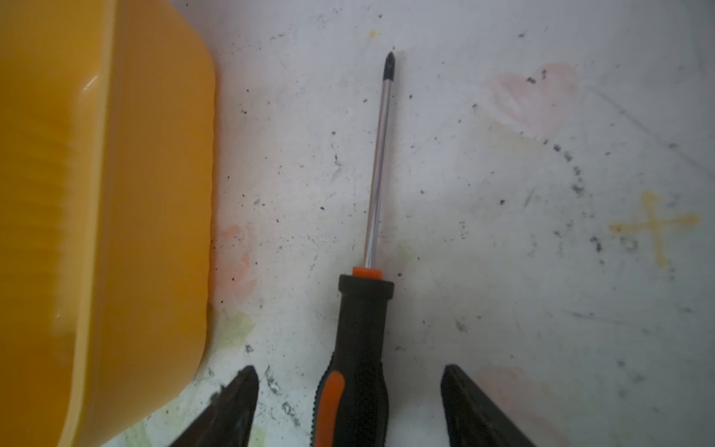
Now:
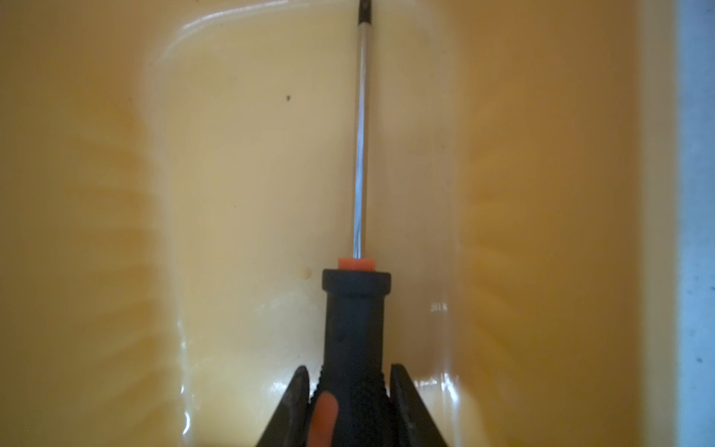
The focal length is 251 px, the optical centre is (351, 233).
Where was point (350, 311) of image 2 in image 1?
moved
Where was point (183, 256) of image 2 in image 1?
[81, 199]
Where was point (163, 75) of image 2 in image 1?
[86, 96]
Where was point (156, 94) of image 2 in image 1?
[82, 106]
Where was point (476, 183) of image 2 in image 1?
[210, 136]
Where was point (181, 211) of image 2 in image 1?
[84, 172]
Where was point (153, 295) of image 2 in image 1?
[57, 220]
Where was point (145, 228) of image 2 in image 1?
[60, 179]
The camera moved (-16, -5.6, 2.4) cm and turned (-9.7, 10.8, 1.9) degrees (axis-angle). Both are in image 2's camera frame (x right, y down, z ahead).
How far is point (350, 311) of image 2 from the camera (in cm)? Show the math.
In image 1: it moved, so can't triangulate
Estimated depth ~ 8.3 cm
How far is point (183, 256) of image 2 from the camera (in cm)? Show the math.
In image 1: (81, 199)
Lens distortion: small
Without the rotation = (81, 199) rotated by (9.7, -10.8, -1.9) degrees = (-68, 151)
Disparity in x = -68 - 183 = -251 px
Pixels from centre = -68 - 351 = -419 px
Depth = (focal length * move right - pixels from centre * move ahead) / disparity = (251 * (-16) - (-419) * 2.4) / (-251) = (-4016 - (-1005.6)) / (-251) = -3010.4 / (-251) = 12.0 cm
